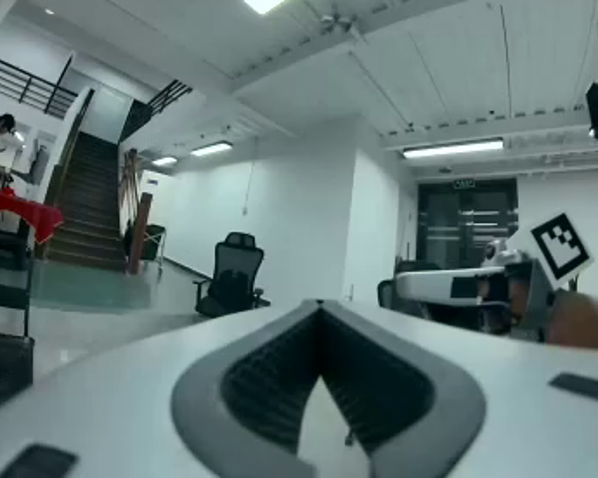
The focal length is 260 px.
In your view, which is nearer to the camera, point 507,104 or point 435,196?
point 507,104

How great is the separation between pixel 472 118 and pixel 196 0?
124.08 inches

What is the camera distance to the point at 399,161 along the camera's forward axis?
12.905ft

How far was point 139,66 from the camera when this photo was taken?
5610mm

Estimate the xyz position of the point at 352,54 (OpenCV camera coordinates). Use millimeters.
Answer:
(457, -1586, 1860)

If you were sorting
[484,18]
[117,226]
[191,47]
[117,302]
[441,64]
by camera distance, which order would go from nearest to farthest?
[484,18] → [441,64] → [191,47] → [117,302] → [117,226]

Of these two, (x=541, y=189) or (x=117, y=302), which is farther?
(x=541, y=189)

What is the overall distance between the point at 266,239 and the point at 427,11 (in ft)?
10.356

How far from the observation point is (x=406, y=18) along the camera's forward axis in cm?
120.1

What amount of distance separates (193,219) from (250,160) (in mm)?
1846

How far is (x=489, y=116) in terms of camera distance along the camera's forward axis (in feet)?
7.770

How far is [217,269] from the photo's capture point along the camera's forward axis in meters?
2.711

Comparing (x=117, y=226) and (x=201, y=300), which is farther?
(x=117, y=226)

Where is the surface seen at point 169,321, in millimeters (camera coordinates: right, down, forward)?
(-1239, 828, 2463)

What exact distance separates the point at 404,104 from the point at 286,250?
227.3 centimetres

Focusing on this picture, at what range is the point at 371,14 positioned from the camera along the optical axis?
1360 millimetres

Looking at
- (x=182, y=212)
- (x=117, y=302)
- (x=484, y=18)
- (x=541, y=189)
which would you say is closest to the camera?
(x=484, y=18)

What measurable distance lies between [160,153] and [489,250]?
22.273 feet

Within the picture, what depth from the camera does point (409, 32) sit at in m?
1.468

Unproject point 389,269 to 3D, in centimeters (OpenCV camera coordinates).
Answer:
(126.8, 46.4, 366.5)

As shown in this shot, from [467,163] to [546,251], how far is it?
4640 mm

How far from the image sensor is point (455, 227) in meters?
4.360

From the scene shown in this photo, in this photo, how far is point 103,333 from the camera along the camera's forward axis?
2026 millimetres
